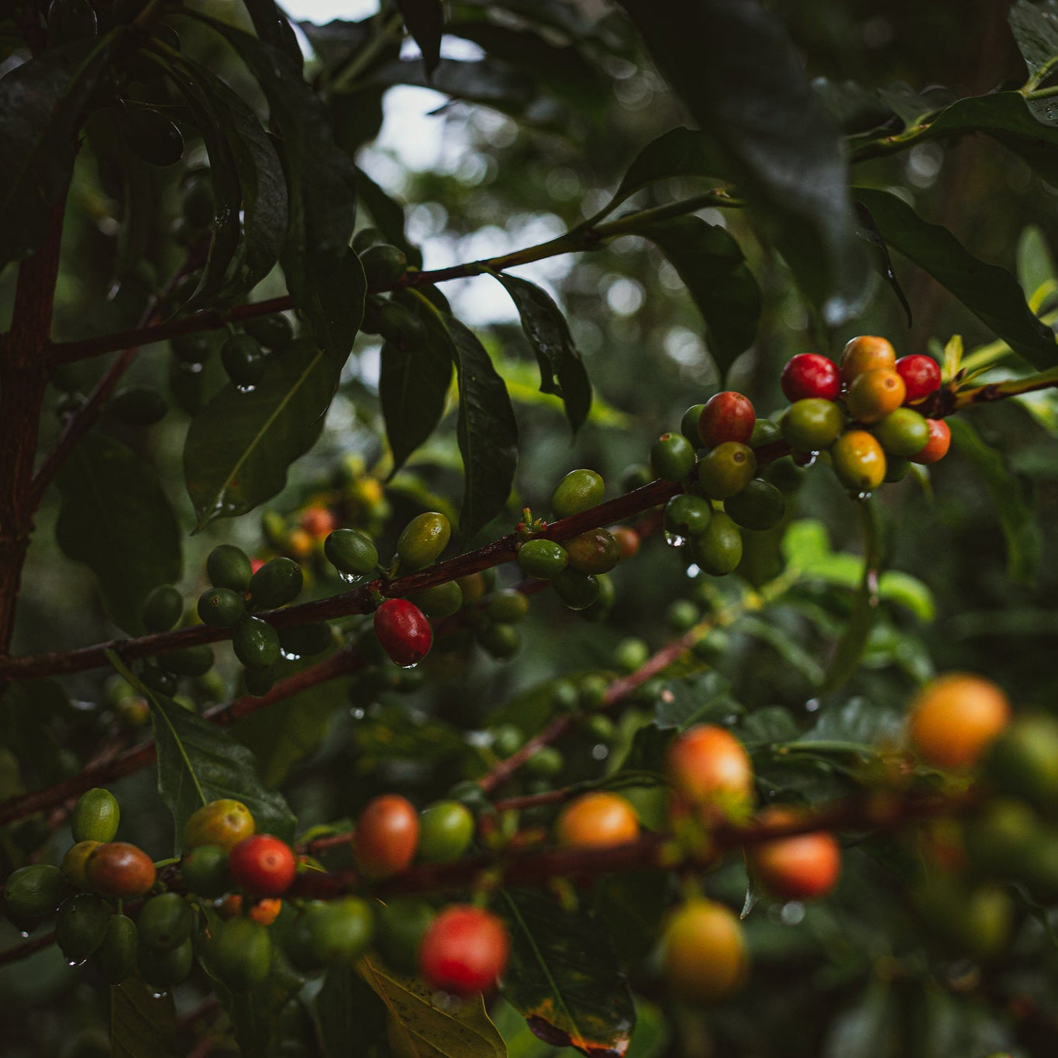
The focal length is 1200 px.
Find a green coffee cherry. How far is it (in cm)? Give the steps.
Location: (118, 950)
Edges: (113, 984), (123, 915)
Size in the image = √((123 - 113)² + (984 - 915)²) = 70 px
Actual size ≈ 1.5 cm
Depth = focal length × actual size / size in the image = 1200 × 1.5 / 70 = 25.7 cm
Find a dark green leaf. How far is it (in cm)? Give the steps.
Location: (116, 524)
Edges: (89, 435), (142, 629)
Size in the image = √((142 - 89)² + (629 - 435)²) = 201 px
Actual size ≈ 6.5 cm
Depth = focal length × actual size / size in the image = 1200 × 6.5 / 201 = 38.8 cm
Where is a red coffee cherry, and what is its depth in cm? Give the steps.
Location: (463, 950)
Edges: (429, 982), (497, 918)
Size in the image = √((497 - 429)² + (982 - 918)²) = 93 px
Actual size ≈ 1.4 cm
Depth = focal length × actual size / size in the image = 1200 × 1.4 / 93 = 18.1 cm
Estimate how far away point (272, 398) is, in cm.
33.9
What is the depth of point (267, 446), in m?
0.340
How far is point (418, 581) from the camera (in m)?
0.275
